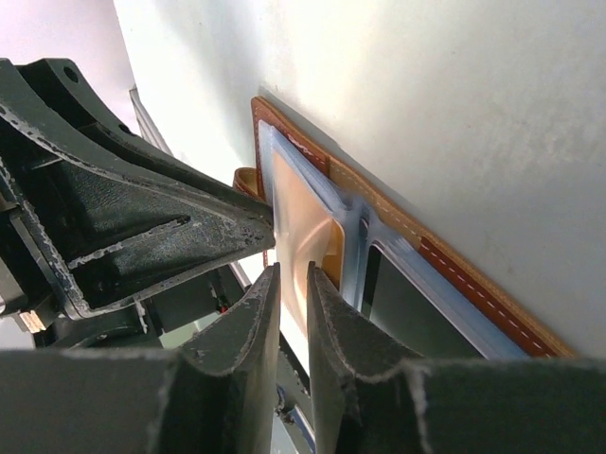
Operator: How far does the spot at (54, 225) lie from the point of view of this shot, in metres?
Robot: roughly 0.154 metres
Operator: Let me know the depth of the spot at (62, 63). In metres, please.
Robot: roughly 0.175 metres
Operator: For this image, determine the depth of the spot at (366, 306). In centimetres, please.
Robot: roughly 13.0 centimetres
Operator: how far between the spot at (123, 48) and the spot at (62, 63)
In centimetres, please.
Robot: roughly 37.5 centimetres
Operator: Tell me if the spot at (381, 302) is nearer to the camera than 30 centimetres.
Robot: yes
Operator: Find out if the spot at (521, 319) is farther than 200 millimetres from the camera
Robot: no
